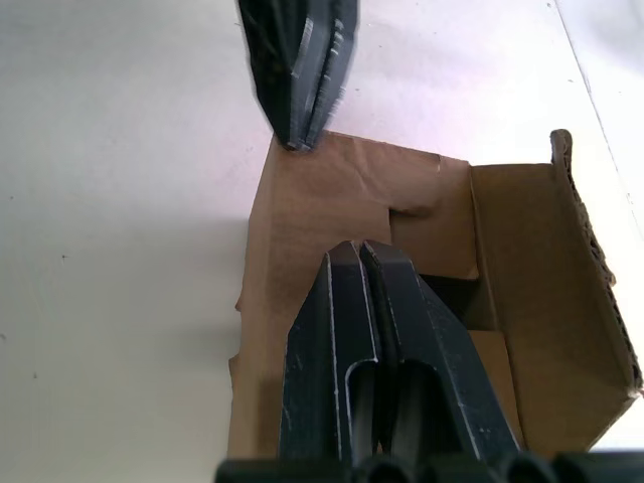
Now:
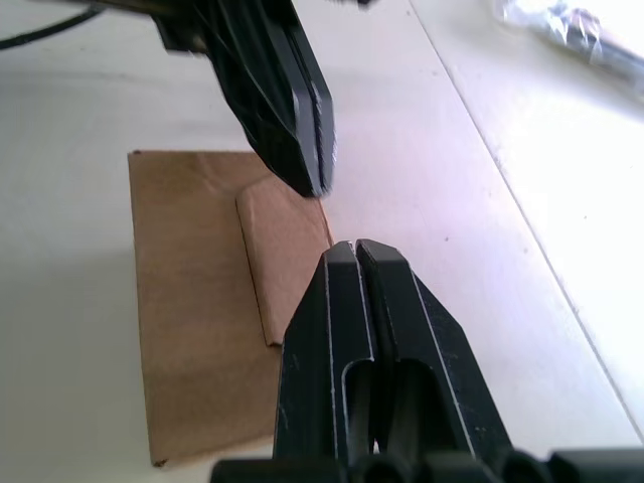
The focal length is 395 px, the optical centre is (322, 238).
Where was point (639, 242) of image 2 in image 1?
out of view
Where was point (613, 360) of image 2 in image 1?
out of view
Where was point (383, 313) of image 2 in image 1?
on the gripper
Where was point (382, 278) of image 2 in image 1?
on the gripper
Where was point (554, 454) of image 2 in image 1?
on the gripper
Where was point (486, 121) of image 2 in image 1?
[621, 145]
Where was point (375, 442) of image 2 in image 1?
on the gripper
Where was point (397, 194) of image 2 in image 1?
hidden
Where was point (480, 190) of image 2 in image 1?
[606, 226]
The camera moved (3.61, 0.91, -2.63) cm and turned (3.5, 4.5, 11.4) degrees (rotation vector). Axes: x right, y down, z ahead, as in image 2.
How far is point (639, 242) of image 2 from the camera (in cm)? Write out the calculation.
In image 1: out of view, so can't triangulate
Depth: about 26.9 cm
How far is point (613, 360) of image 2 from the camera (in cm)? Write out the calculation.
In image 1: out of view, so can't triangulate
Depth: about 21.1 cm
